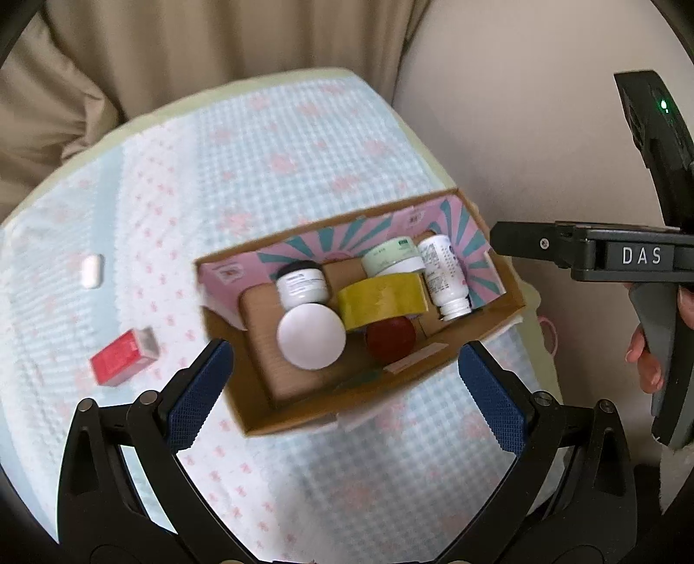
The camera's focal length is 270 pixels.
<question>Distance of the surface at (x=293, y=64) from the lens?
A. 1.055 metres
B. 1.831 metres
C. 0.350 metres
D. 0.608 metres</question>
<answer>D.</answer>
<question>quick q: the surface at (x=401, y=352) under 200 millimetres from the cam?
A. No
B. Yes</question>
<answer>A.</answer>
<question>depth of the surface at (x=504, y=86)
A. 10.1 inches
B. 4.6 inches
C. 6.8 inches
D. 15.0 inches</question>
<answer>D.</answer>
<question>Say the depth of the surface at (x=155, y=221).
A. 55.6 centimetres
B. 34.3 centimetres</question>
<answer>B.</answer>
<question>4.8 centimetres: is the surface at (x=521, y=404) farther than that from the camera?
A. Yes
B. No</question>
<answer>A.</answer>
